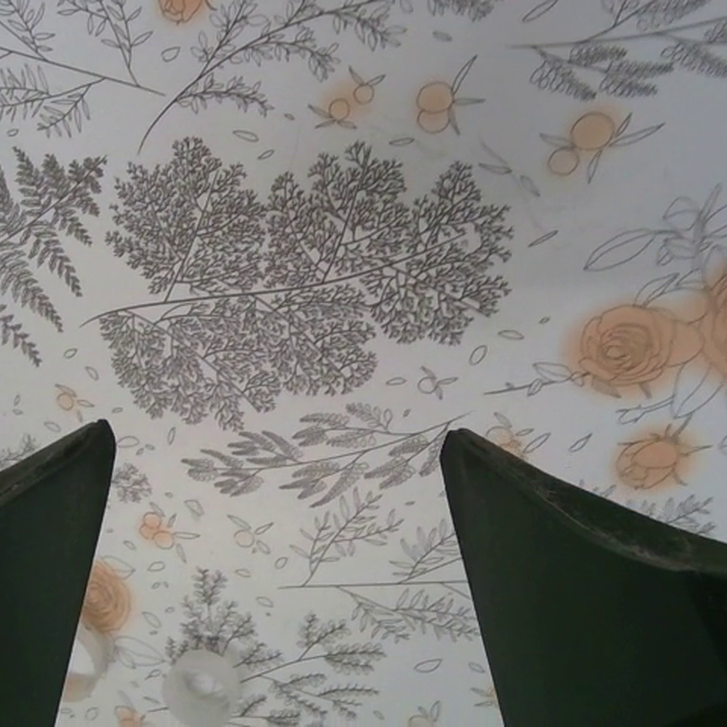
Query: What is the Euclidean distance from the gripper fingertips to the white cap at 202,685? Measure in mm. Leave out the unit.
Result: 177
